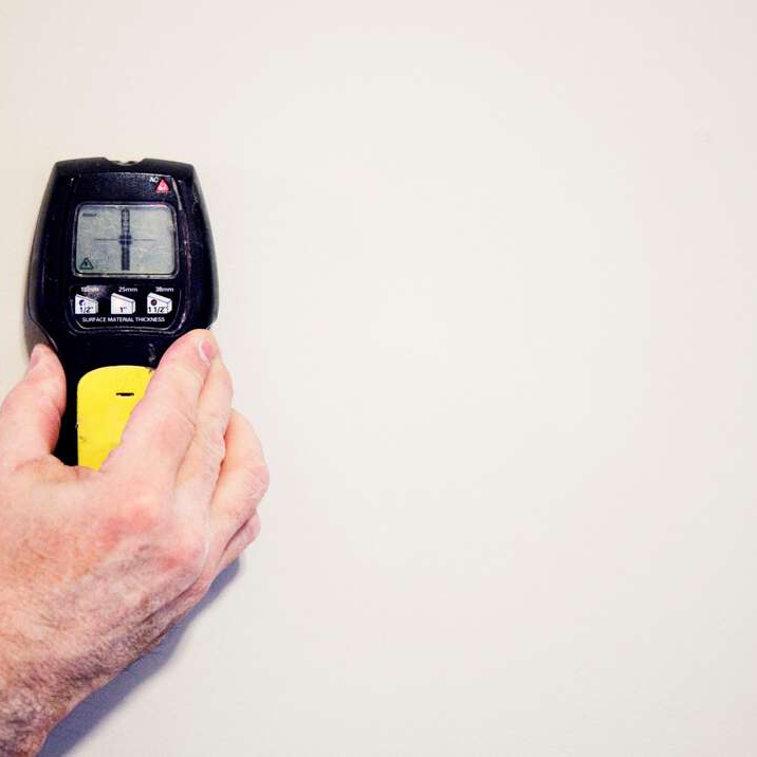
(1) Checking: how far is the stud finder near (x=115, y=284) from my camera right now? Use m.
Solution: That's 0.347 m.
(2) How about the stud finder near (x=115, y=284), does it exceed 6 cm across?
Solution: yes
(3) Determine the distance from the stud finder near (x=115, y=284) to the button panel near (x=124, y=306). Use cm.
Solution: I get 1.0 cm.
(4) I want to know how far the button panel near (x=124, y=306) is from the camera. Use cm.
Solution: That's 34.7 cm.
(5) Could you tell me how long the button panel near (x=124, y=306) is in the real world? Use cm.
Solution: Best guess, 4.8 cm.
